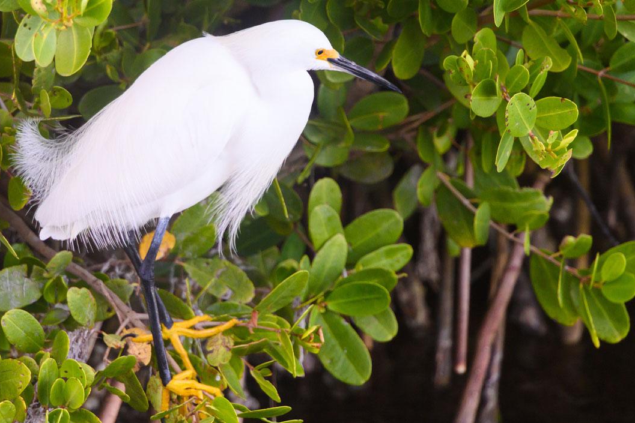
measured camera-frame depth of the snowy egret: 37 in
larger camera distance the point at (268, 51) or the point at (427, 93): the point at (427, 93)
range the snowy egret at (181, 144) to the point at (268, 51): 5 in
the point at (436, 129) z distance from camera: 53 in
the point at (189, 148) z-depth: 37 in
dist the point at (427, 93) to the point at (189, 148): 18 in
